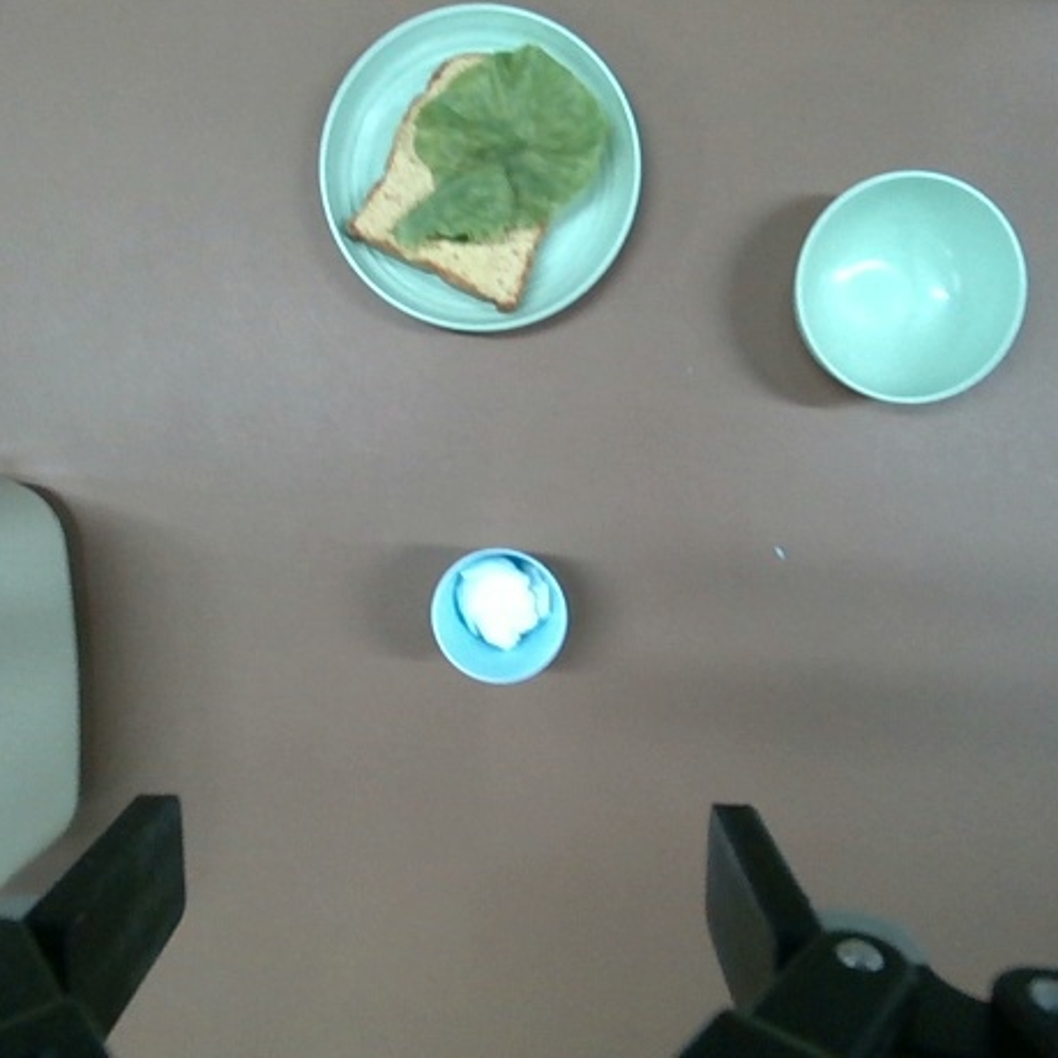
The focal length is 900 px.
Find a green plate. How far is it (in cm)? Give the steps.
Location: (386, 79)
Edges: (480, 5), (480, 330)
Apparent span = 330 - 5 = 325 px
True span ≈ 19.9 cm
Distance from the camera = focal length * true span / apparent span = 900 * 19.9 / 325 = 55.1 cm
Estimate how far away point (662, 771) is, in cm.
59.8
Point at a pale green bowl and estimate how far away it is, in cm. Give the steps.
Location: (913, 273)
Edges: (911, 171), (911, 402)
Apparent span = 402 - 171 = 231 px
True span ≈ 13.6 cm
Distance from the camera = focal length * true span / apparent span = 900 * 13.6 / 231 = 53.0 cm
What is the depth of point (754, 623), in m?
0.590
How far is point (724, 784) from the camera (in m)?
0.598
